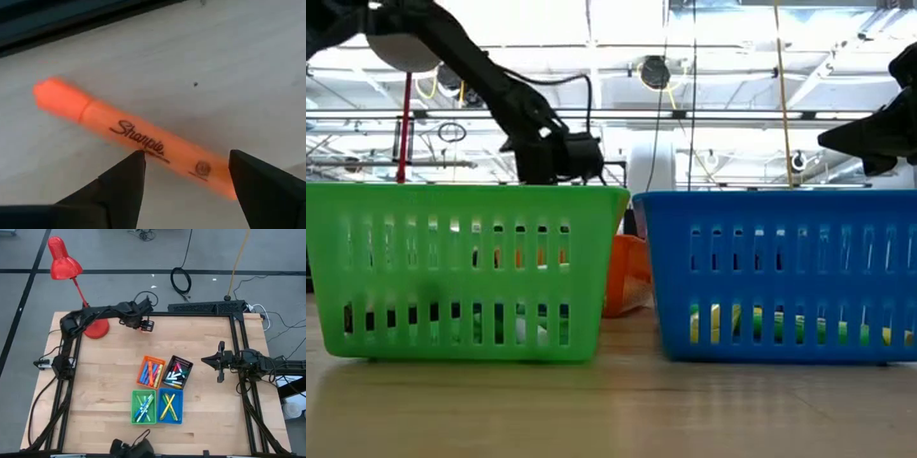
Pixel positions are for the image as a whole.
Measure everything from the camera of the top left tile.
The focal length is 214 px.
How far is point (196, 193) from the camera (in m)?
0.127
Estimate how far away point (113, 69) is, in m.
0.121
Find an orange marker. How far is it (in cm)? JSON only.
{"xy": [132, 135], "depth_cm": 10.8}
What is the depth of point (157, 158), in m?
0.112
